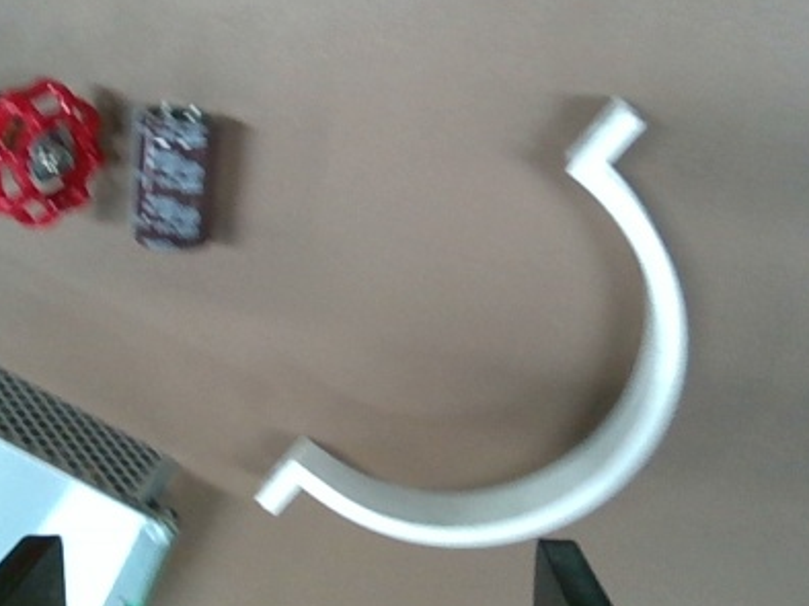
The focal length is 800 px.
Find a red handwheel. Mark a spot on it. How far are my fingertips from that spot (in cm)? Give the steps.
Where the fingertips would meet: pixel (299, 581), depth ≈ 16.4 cm
Red handwheel: pixel (40, 142), depth ≈ 26.3 cm
Ahead = object depth − fingertip depth = 26.3 − 16.4 = 9.9 cm
Right of the fingertips ≈ -9.2 cm
Down from the fingertips ≈ -10.8 cm
Straight-line distance = √(ahead² + right² + down²) = √(9.9² + (-9.2)² + (-10.8)²) = 17.3 cm
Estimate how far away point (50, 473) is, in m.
0.310
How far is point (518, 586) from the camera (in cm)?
33.0
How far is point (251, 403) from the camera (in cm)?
32.6
